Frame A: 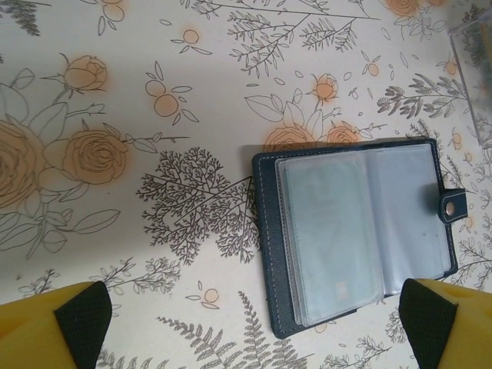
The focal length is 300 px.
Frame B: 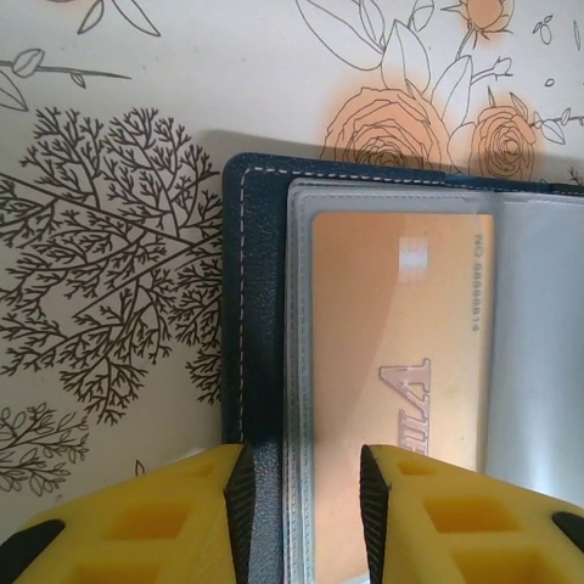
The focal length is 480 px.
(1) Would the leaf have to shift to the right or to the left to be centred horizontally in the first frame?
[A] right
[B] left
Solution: A
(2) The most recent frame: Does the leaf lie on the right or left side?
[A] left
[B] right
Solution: B
